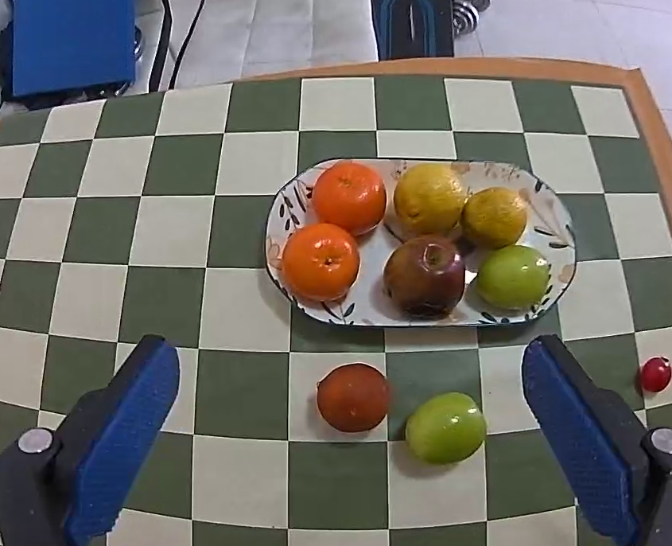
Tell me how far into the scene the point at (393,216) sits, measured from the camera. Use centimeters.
45.0 cm, roughly.

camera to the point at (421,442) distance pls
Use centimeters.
I'd estimate 34.6 cm.

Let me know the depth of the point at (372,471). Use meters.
About 0.380 m from the camera.

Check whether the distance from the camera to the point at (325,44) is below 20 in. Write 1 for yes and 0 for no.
0

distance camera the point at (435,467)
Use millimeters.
It's about 379 mm away.

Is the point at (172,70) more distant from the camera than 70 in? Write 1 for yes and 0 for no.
0

